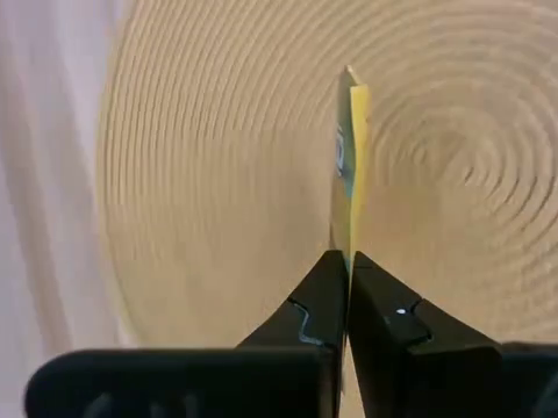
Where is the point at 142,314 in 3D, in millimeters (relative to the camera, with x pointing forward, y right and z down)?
(206, -71, 55)

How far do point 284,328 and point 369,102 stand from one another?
0.10 m

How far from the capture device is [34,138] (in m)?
0.25

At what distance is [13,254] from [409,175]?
258 millimetres

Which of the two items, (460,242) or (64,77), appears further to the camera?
(64,77)

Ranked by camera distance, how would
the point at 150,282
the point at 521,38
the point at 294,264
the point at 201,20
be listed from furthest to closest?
the point at 150,282 > the point at 201,20 > the point at 294,264 > the point at 521,38

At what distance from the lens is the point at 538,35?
115 mm

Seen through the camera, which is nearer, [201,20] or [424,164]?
[424,164]

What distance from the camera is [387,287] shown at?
3.15 inches

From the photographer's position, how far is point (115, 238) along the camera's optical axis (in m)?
0.21

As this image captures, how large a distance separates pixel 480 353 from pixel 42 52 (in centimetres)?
28.2

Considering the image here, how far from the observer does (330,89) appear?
0.15 metres

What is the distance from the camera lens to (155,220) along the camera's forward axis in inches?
7.85

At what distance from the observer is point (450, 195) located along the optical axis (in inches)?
5.14

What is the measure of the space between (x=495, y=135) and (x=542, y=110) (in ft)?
0.05

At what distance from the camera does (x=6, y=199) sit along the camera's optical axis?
0.26m

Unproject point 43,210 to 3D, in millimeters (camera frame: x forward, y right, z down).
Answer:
(245, -144, 1)
